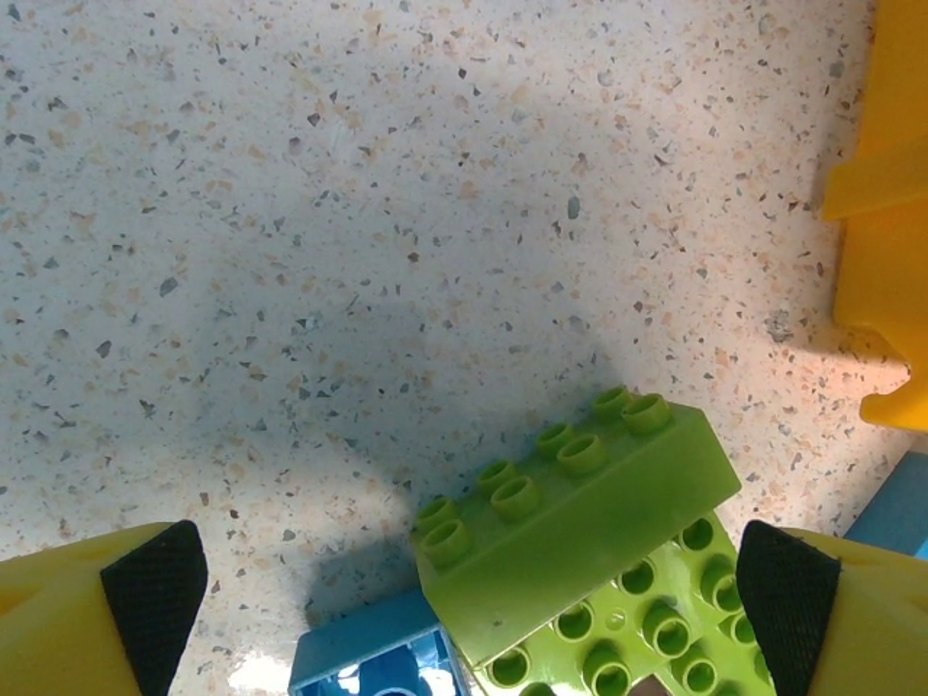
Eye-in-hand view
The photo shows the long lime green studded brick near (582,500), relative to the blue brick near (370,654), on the right.
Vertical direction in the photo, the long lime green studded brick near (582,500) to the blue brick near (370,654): down.
